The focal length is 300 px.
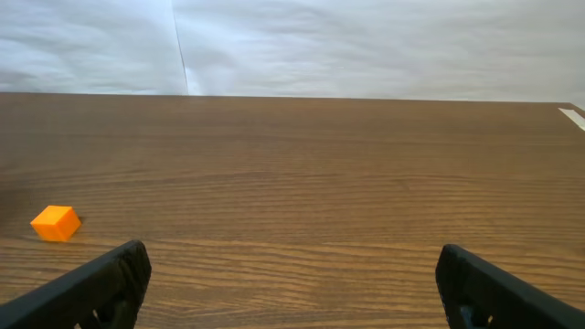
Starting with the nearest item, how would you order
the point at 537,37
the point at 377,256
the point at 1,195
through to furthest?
1. the point at 377,256
2. the point at 1,195
3. the point at 537,37

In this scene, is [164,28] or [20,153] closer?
[20,153]

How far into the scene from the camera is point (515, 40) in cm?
53.4

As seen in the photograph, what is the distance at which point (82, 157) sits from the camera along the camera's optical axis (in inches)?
17.13

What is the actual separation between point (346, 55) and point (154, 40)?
1.193 ft

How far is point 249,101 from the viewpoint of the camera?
59.3 centimetres

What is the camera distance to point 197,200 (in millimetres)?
364

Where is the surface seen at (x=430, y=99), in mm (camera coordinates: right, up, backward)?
(280, 141, -607)

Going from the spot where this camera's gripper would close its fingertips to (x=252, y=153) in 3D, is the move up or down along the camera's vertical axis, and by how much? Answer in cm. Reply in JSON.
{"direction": "up", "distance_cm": 5.0}

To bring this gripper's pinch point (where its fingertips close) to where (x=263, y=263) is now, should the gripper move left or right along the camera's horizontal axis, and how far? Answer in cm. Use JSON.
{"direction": "left", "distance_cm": 2.9}

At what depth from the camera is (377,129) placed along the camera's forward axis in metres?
0.509

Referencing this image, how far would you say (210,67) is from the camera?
23.01 inches

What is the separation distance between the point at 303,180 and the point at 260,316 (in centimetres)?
18.9

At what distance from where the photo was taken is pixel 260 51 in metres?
0.565

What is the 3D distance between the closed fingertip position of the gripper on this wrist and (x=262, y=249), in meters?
0.219

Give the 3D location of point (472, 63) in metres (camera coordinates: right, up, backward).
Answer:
(0.340, 0.198, -0.561)

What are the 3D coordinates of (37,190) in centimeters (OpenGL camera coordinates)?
(-32.5, -2.9, -37.7)

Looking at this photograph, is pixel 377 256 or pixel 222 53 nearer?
pixel 377 256

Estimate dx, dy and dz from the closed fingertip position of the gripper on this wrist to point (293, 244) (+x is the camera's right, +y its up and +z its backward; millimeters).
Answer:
(1, -51, -215)

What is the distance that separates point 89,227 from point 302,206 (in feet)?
0.787

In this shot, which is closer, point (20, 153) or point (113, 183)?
point (113, 183)

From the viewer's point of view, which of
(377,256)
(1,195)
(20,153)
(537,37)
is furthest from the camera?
(537,37)

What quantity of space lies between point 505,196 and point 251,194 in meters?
0.320

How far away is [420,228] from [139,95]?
1.919 ft

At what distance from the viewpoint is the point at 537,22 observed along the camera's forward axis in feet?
1.691

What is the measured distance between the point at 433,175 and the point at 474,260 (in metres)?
0.358

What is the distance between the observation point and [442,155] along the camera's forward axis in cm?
44.6
